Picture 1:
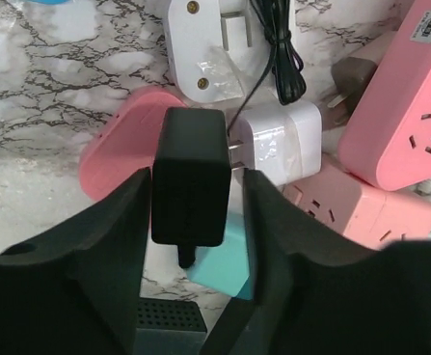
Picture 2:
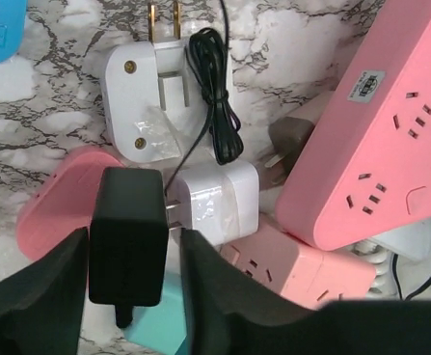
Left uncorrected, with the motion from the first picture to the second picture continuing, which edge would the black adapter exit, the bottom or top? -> bottom
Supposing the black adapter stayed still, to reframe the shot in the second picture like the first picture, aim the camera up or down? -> down
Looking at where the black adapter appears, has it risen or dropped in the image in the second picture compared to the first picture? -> dropped
